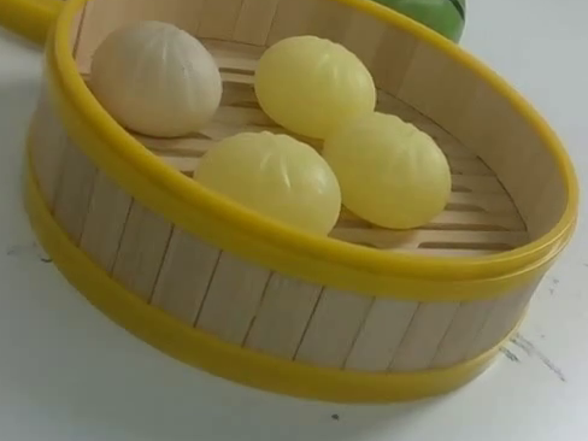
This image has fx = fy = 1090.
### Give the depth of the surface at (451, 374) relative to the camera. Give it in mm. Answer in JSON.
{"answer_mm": 416}

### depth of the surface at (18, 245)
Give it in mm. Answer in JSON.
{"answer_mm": 413}

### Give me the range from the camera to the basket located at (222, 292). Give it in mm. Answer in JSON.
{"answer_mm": 375}

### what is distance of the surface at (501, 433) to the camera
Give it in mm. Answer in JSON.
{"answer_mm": 413}

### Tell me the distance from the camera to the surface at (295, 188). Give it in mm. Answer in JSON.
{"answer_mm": 395}

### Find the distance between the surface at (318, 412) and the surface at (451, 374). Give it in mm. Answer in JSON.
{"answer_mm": 58}

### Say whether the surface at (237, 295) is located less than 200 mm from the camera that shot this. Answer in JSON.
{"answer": false}

